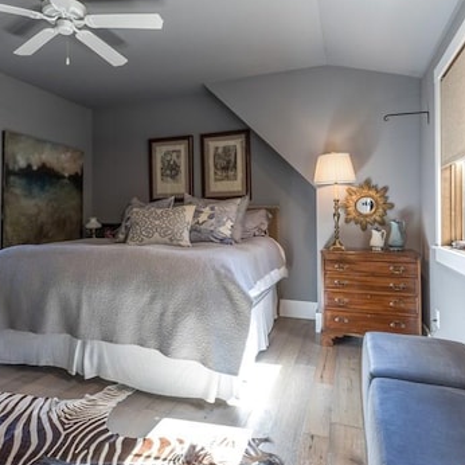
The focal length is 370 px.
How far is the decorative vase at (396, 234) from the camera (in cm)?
312.7
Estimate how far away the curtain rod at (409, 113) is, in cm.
326.8
